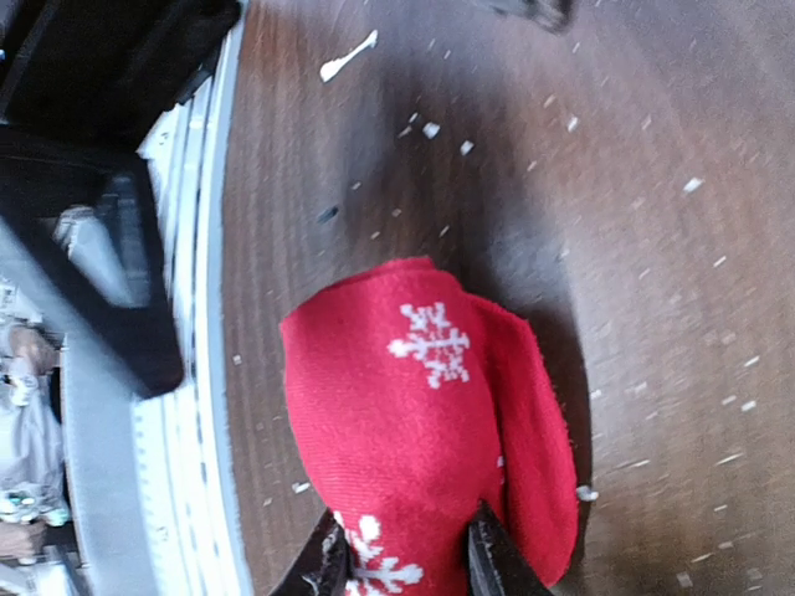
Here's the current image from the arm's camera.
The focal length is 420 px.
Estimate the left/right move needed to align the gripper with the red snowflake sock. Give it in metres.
That's 0.002 meters right.
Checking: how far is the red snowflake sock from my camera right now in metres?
Its depth is about 0.066 meters.
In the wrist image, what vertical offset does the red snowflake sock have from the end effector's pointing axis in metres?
Around 0.044 meters up, I think.
